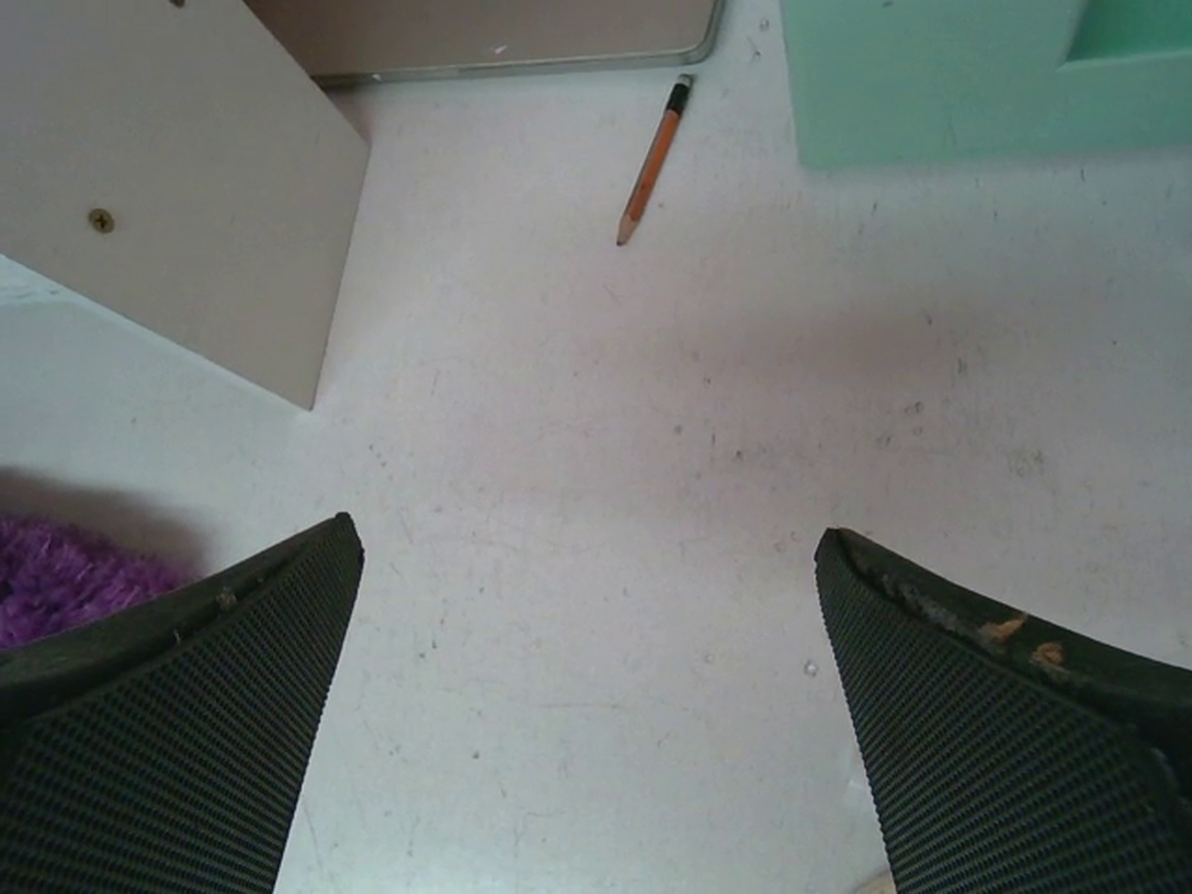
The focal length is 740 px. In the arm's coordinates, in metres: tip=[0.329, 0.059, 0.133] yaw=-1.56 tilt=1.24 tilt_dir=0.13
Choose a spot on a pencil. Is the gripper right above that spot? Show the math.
Pencil: at (677, 103)
Where the gripper would land: (702, 618)
Error right in the picture: about 0.001 m
Error up in the picture: about 0.219 m
Picture right, in the arm's axes = (cos(yaw), sin(yaw)) = (cos(-1.56), sin(-1.56)) = (0.011, -1.000)
Picture up, in the arm's axes = (-sin(yaw), cos(yaw)) = (1.000, 0.011)
Move = error right * picture right + error up * picture up = 0.001 * (0.011, -1.000) + 0.219 * (1.000, 0.011) = (0.219, 0.001) m
Target = tip + move = (0.329, 0.059) + (0.219, 0.001) = (0.548, 0.060) m
Length of the move = sqrt(0.219^2 + 0.001^2) = 0.219 m
Lined up (within 0.02 m)? 0.219 >= 0.02, so no
